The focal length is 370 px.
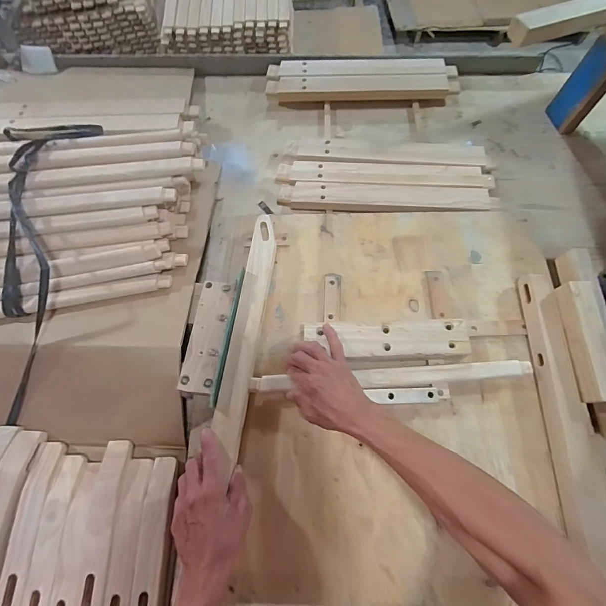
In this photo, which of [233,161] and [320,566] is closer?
[320,566]

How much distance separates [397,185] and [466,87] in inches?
13.72

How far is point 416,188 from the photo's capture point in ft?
2.281

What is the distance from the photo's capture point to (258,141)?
2.603 feet

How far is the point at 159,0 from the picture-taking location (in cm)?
179.0

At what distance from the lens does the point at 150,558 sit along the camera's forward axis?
50.9 centimetres

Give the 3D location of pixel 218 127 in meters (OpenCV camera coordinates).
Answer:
(-0.186, -0.395, 0.805)

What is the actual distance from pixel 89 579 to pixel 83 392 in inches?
9.19

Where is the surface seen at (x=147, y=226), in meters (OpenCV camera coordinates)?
(-0.243, -0.122, 0.582)

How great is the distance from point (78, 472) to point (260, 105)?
0.779m

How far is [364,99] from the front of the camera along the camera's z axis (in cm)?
80.4

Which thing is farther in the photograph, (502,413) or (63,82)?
(63,82)

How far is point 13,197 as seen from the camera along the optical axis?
1.786 feet

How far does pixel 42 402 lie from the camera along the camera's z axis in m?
0.574

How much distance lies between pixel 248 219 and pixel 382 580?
588mm

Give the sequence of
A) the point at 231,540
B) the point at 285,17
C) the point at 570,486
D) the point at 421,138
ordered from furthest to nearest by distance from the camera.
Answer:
1. the point at 285,17
2. the point at 421,138
3. the point at 570,486
4. the point at 231,540

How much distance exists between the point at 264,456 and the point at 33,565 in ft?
1.028

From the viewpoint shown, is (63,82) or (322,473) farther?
(63,82)

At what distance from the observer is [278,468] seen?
21.42 inches

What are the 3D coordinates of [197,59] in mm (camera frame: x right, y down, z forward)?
(-242, -565, 827)

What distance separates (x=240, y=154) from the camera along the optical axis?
0.784 m

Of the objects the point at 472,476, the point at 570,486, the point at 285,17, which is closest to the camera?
the point at 472,476

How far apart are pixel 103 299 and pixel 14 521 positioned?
0.310m
